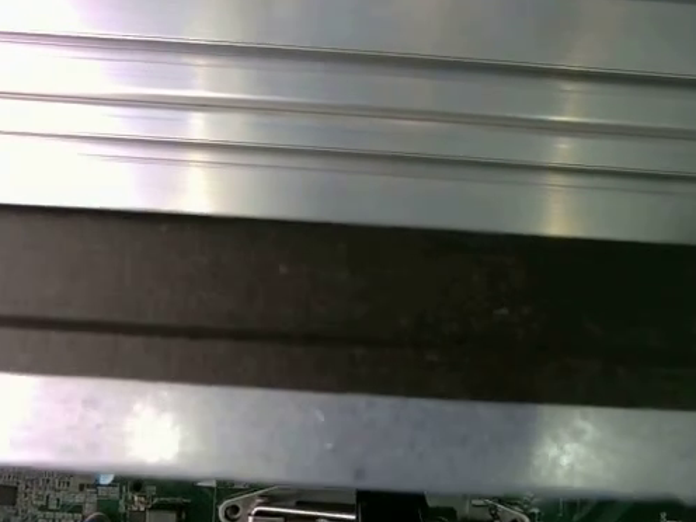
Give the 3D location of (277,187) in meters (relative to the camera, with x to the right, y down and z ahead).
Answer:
(-0.028, -0.029, 0.216)

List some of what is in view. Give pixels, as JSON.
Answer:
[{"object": "dark band", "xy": [347, 292]}]

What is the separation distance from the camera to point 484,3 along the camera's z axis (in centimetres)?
22.1

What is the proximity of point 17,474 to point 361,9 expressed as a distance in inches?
8.23

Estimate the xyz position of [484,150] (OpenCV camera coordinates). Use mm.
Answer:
(54, -43, 219)

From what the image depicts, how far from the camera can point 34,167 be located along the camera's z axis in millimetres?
214

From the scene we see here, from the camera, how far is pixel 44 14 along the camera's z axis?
0.712 feet

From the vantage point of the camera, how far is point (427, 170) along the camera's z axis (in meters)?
0.22

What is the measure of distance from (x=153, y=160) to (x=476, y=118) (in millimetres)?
127

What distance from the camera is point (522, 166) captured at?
0.22 meters

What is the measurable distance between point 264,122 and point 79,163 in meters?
0.07

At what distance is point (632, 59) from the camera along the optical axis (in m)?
0.22

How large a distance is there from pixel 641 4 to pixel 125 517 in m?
0.27

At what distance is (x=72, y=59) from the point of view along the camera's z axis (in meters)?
0.22

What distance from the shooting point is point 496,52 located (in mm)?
220
